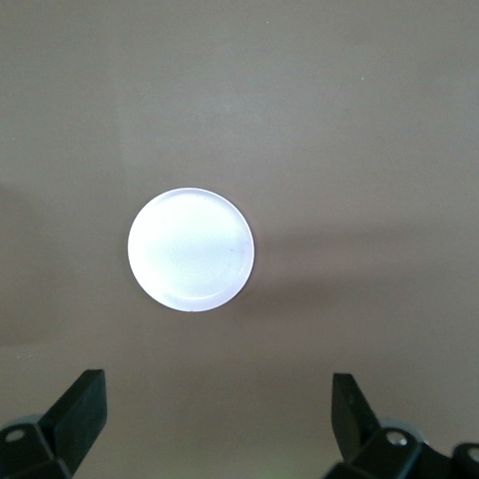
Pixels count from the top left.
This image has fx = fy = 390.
<question>Tell me the width of the plate at [191, 243] in the real world.</question>
<answer>The estimated width of the plate at [191, 243] is 18.5 centimeters.</answer>
<question>What's the camera's distance to the plate at [191, 243]?</question>
<answer>The estimated depth of the plate at [191, 243] from the camera is 57.6 centimeters.</answer>
